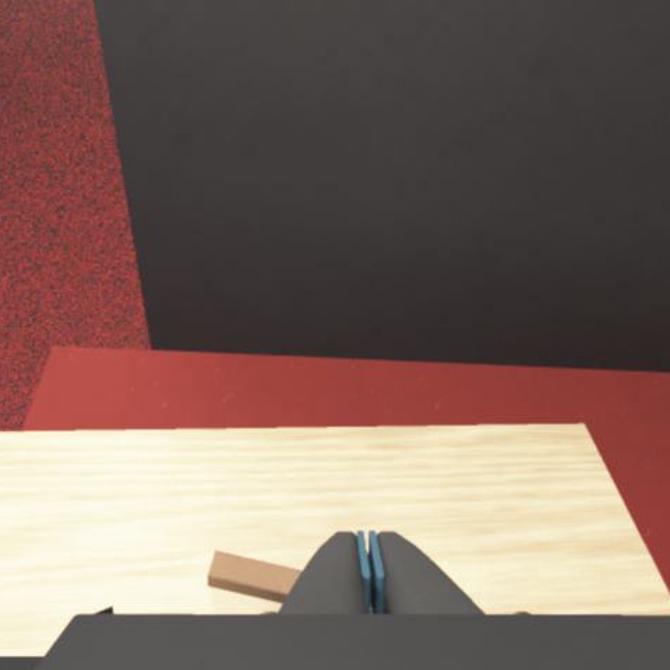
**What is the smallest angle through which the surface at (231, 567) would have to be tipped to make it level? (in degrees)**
0

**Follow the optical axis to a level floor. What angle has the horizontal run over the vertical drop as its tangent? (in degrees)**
43

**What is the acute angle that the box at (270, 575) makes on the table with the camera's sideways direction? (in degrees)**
9

